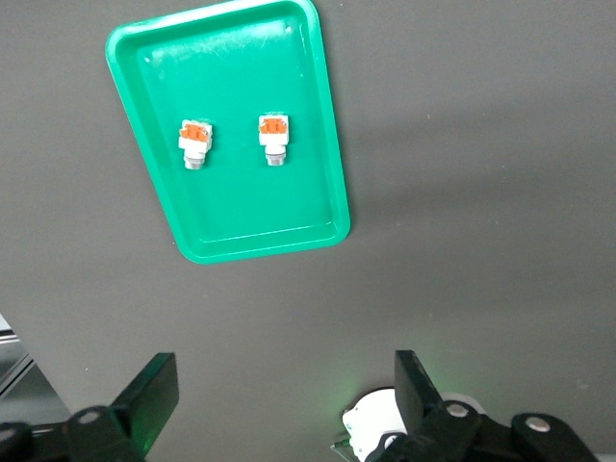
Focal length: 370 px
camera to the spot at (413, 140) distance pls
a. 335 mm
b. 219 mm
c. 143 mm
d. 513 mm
d.
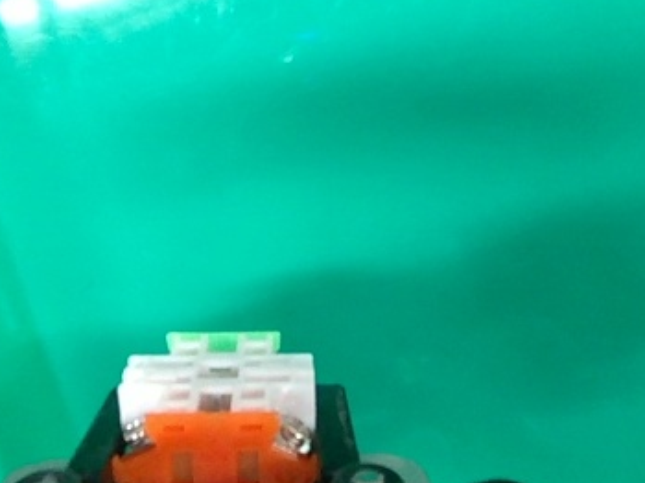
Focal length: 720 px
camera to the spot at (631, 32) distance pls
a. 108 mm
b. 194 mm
b.
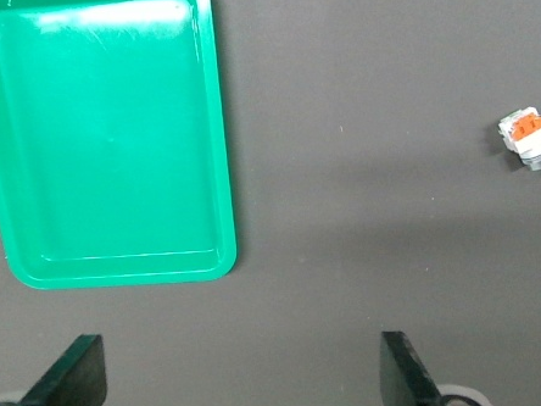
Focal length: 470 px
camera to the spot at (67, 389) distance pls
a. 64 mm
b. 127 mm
b.
